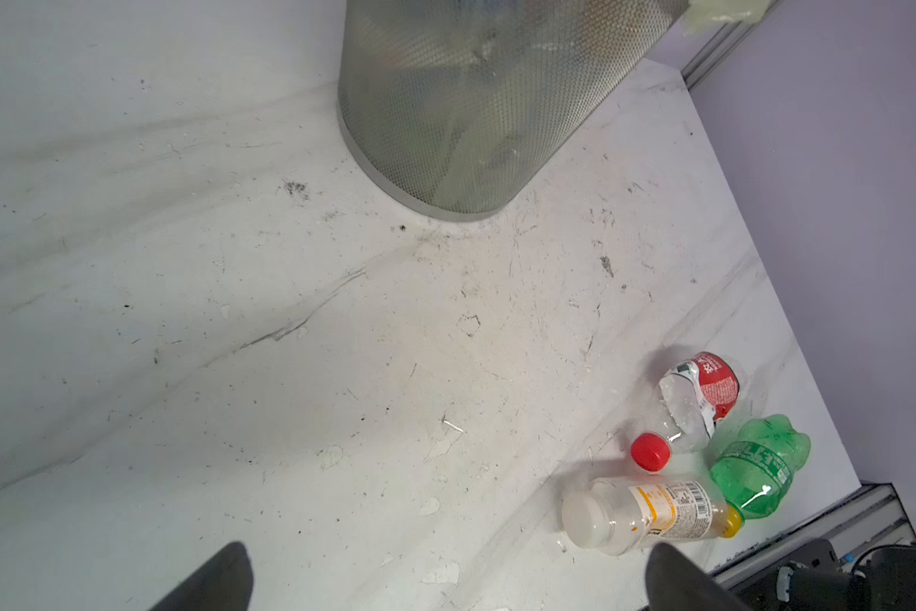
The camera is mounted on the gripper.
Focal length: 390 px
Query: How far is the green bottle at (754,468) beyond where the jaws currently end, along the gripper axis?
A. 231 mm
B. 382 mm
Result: A. 231 mm
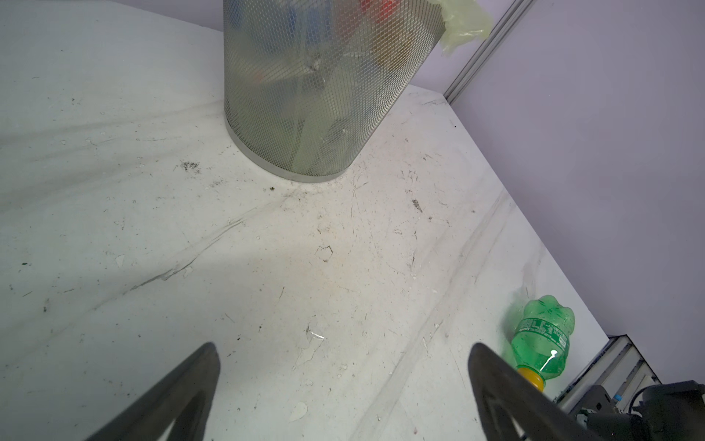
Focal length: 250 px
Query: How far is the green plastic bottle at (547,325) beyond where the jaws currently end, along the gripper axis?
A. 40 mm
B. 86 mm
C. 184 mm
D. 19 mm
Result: C. 184 mm
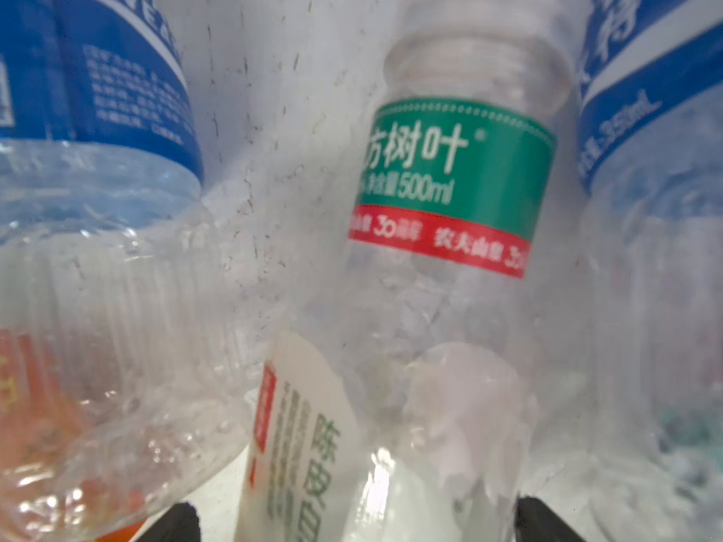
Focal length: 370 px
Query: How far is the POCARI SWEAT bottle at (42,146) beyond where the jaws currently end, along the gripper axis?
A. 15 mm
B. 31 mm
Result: A. 15 mm
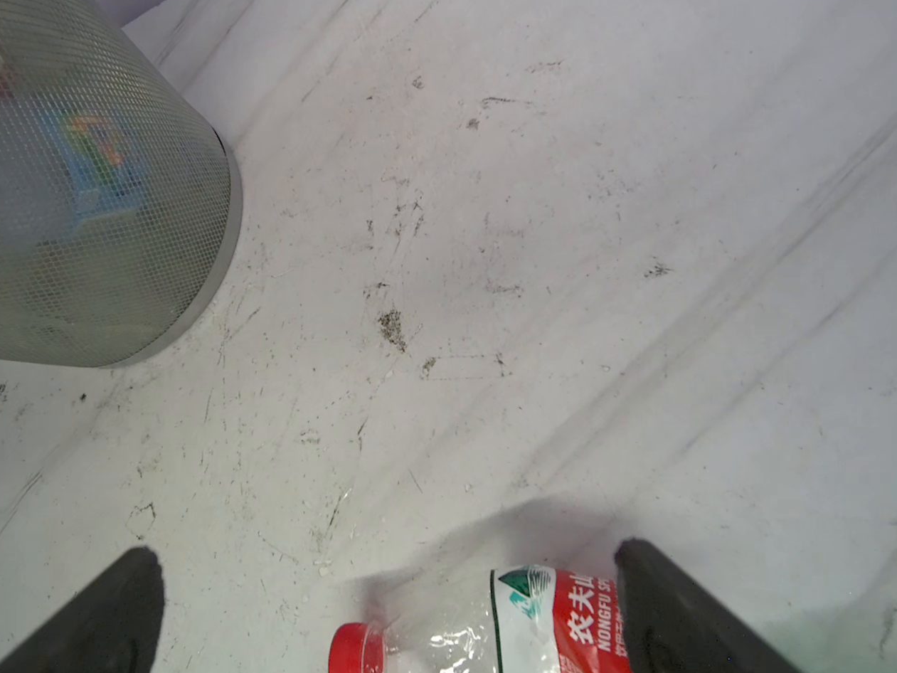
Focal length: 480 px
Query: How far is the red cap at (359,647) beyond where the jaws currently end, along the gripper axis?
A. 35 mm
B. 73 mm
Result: B. 73 mm
